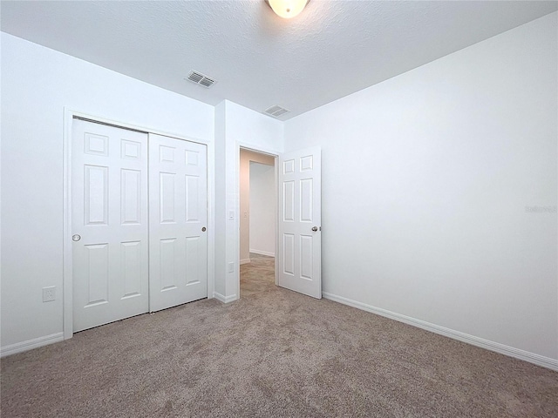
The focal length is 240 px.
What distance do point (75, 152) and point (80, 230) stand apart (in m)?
0.74

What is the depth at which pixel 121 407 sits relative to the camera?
1.44 meters

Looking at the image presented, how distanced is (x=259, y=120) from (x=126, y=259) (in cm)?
246

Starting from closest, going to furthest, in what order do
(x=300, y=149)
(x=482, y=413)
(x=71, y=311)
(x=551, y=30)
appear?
1. (x=482, y=413)
2. (x=551, y=30)
3. (x=71, y=311)
4. (x=300, y=149)

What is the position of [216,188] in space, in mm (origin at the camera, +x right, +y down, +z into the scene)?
(-838, -276, 3281)

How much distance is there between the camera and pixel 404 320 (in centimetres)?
254

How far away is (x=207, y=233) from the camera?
326cm

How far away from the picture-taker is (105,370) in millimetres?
1768

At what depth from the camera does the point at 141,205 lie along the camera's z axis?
273 centimetres

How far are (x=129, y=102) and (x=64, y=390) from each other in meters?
2.56

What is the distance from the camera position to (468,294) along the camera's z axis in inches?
85.4

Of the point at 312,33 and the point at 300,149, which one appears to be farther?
the point at 300,149

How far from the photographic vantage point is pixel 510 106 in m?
1.98

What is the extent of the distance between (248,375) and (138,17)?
9.01 ft

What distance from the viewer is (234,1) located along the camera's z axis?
5.59ft

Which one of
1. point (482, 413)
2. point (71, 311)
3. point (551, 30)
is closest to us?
point (482, 413)

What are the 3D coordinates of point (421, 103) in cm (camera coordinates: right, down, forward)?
(144, -107, 246)

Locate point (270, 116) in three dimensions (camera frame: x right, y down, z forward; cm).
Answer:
(-12, -140, 367)

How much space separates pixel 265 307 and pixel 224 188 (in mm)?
1559

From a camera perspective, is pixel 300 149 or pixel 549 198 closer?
pixel 549 198

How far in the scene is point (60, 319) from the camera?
86.0 inches

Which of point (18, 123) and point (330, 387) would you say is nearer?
point (330, 387)

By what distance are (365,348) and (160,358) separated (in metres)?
1.66
